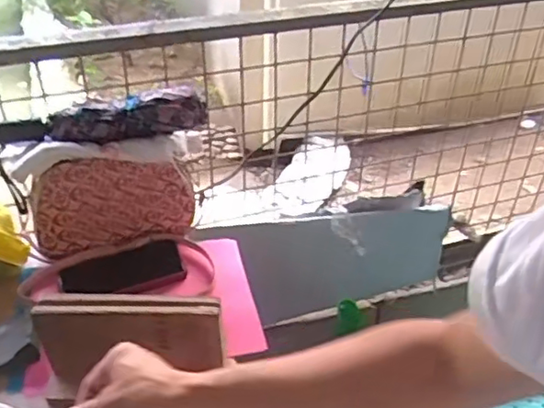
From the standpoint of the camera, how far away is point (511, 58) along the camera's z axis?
1.15 metres

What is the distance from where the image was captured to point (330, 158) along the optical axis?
113.7 centimetres

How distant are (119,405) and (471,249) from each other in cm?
109.4

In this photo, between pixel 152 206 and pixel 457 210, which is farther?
pixel 457 210

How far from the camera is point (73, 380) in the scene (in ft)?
2.37

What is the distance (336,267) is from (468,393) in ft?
2.48

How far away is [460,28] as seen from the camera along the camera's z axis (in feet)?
3.50

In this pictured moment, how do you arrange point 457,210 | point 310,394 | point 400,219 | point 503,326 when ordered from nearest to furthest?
point 503,326
point 310,394
point 400,219
point 457,210

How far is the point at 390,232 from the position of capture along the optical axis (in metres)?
1.20

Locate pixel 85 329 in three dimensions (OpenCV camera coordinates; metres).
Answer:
(-0.201, 0.136, 0.669)

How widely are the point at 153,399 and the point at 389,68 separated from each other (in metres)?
0.75

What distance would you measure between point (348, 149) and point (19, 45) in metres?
0.59

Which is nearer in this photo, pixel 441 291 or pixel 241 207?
pixel 241 207

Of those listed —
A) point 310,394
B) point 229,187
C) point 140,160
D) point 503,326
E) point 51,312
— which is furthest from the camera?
point 229,187

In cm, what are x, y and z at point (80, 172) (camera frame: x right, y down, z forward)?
(-25.8, -4.3, 83.4)

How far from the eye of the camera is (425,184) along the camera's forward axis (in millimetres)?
1274

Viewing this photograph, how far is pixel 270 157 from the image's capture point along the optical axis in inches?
42.50

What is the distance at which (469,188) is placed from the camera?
4.389ft

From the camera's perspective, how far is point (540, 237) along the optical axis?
1.004 ft

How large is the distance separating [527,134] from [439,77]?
0.34m

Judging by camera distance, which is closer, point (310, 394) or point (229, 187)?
point (310, 394)

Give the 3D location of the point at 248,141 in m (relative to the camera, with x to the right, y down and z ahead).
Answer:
(-0.040, -0.107, 1.050)

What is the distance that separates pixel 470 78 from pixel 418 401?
0.83 metres
